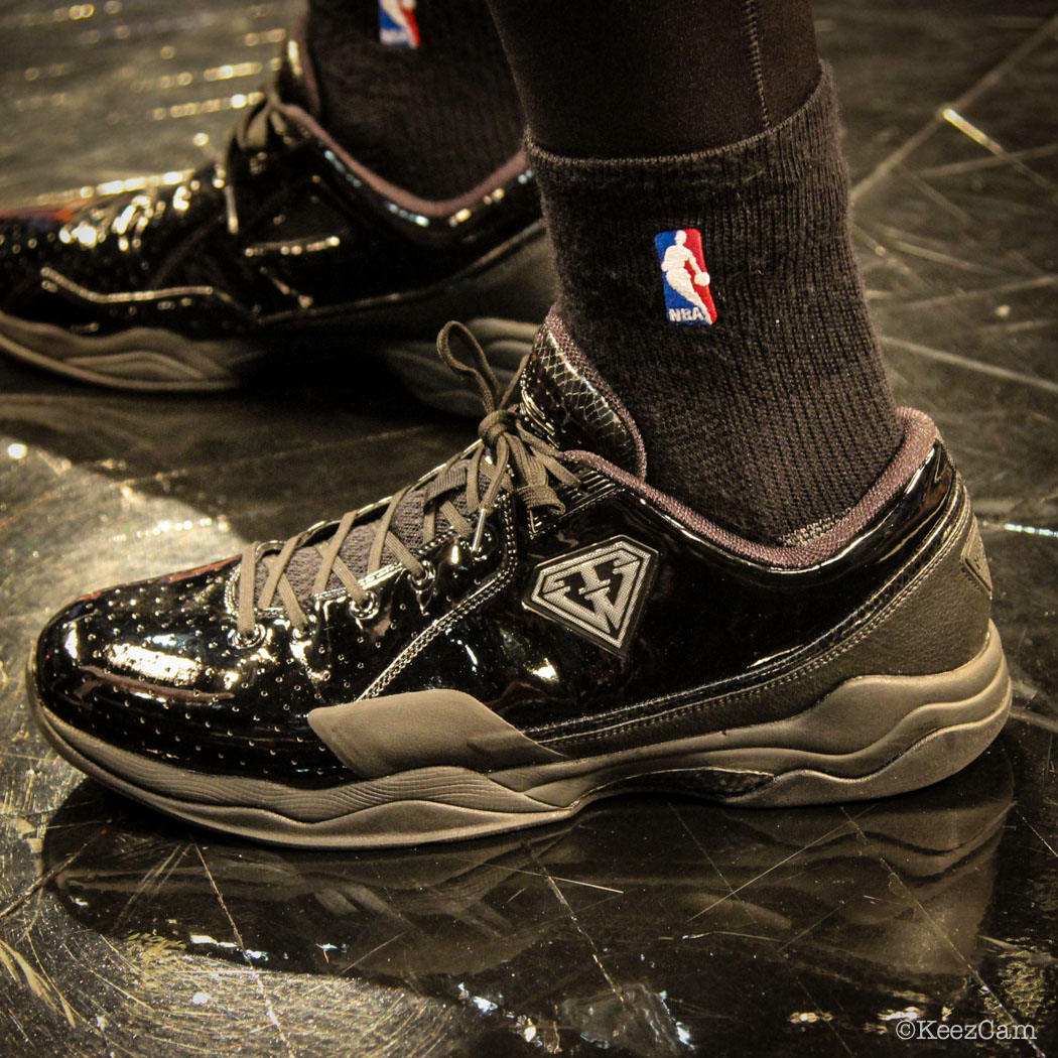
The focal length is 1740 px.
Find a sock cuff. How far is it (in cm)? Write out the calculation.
Pixel: (714, 161)
Opposite edges: (543, 177), (832, 131)
Size in the image = √((832 - 543)² + (177 - 131)²) = 293 px
Physical size ≈ 8.9 cm
Depth = focal length × physical size / size in the image = 1740 × 8.9 / 293 = 52.9 cm
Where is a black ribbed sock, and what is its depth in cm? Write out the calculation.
Pixel: (768, 337)
Opposite edges: (663, 159), (819, 527)
Size in the image = √((819 - 663)² + (527 - 159)²) = 400 px
Physical size ≈ 12.9 cm
Depth = focal length × physical size / size in the image = 1740 × 12.9 / 400 = 56.1 cm
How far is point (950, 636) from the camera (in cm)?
58.9
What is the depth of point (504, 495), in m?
0.579
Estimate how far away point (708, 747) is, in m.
0.599
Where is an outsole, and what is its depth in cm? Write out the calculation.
Pixel: (568, 782)
Opposite edges: (80, 767), (998, 731)
Size in the image = √((998 - 80)² + (767 - 731)²) = 919 px
Physical size ≈ 31.9 cm
Depth = focal length × physical size / size in the image = 1740 × 31.9 / 919 = 60.4 cm
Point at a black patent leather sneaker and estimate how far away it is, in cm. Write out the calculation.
Pixel: (541, 642)
Opposite edges: (37, 694), (985, 606)
Size in the image = √((985 - 37)² + (694 - 606)²) = 952 px
Physical size ≈ 32.5 cm
Depth = focal length × physical size / size in the image = 1740 × 32.5 / 952 = 59.4 cm
